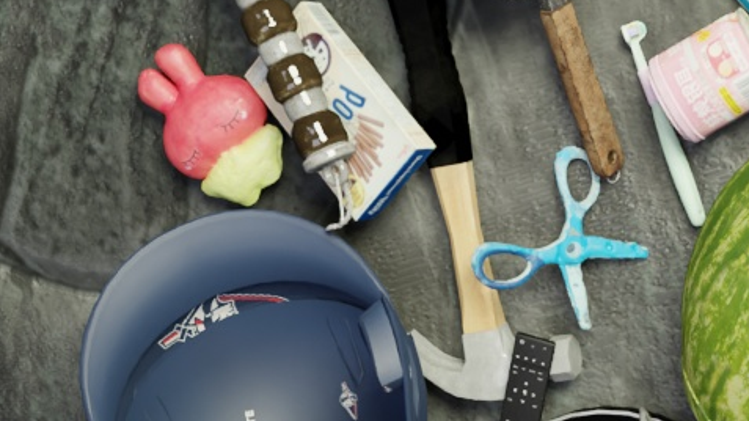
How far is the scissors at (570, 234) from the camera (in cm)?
105.0
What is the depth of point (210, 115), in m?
1.08
